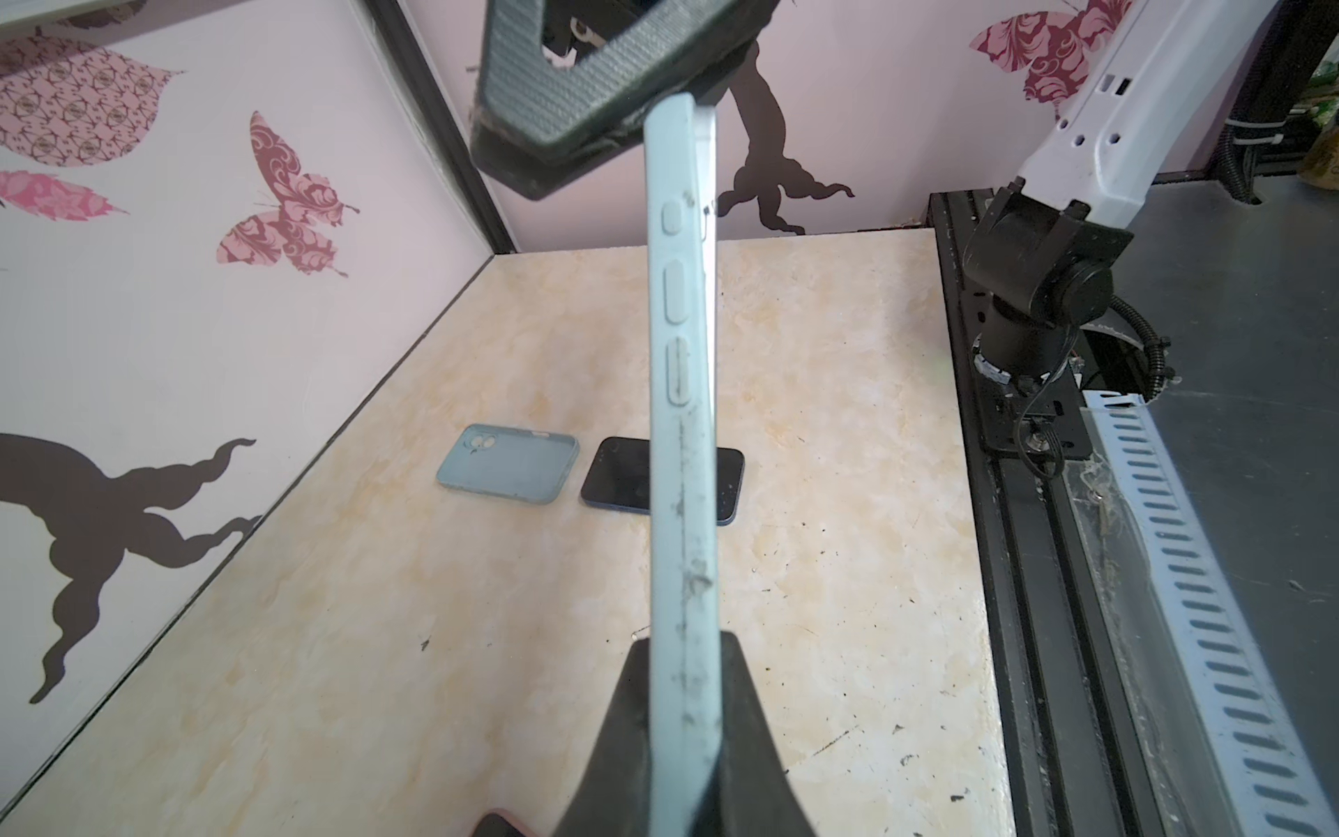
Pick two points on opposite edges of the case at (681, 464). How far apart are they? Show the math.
Physical size ≈ 1.0 cm
Opposite edges: (649, 465), (717, 464)
Size in the image = √((717 − 649)² + (465 − 464)²) = 68 px
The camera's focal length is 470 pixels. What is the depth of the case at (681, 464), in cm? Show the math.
Depth = focal length × physical size ÷ size in the image = 470 × 1.0 ÷ 68 = 6.9 cm
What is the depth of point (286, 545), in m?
0.494
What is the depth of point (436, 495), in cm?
49.0
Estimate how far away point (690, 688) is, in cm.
6.5
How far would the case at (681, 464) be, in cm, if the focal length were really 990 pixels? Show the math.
Depth = focal length × physical size ÷ size in the image = 990 × 1.0 ÷ 68 = 14.6 cm
